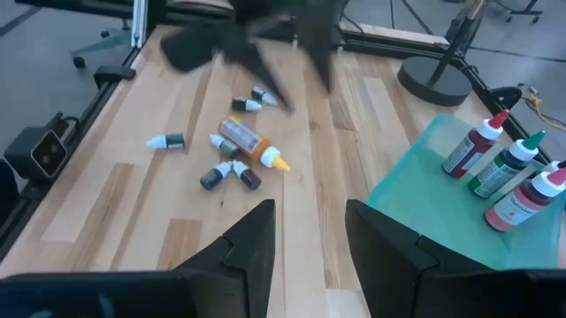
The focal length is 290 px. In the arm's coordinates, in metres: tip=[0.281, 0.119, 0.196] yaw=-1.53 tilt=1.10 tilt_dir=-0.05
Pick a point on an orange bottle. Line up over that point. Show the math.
Orange bottle: at (245, 140)
Going straight down, the gripper lands: below the picture
Gap right in the picture ≈ -0.032 m
Gap up in the picture ≈ 0.223 m
Picture right, in the arm's axes = (cos(yaw), sin(yaw)) = (cos(-1.53), sin(-1.53)) = (0.041, -0.999)
Picture up, in the arm's axes = (-sin(yaw), cos(yaw)) = (0.999, 0.041)
Move = gap right · picture right + gap up · picture up = -0.032 · (0.041, -0.999) + 0.223 · (0.999, 0.041) = (0.221, 0.041) m
Goal = tip + move = (0.281, 0.119) + (0.221, 0.041) = (0.502, 0.160) m
Length of the move = √(0.221² + 0.041²) = 0.225 m
Lined up already (within 0.02 m)? 0.225 ≥ 0.02, so no
